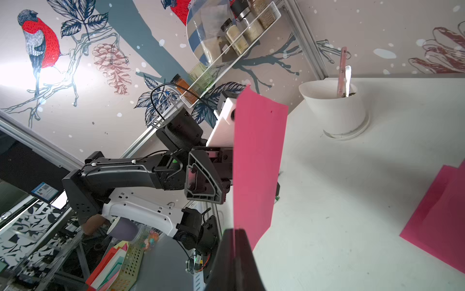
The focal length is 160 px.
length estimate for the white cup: 17.2 centimeters
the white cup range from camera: 40.9 centimeters
